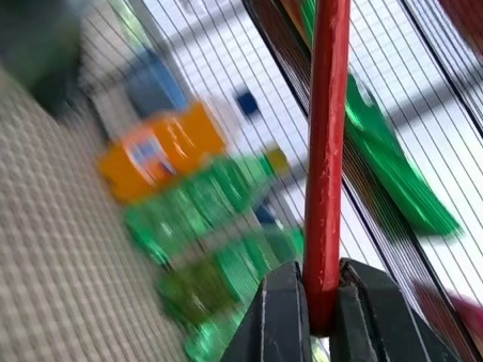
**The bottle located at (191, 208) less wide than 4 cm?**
no

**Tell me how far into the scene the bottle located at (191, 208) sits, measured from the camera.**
roughly 15.5 in

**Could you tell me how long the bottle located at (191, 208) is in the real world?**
roughly 6.6 in

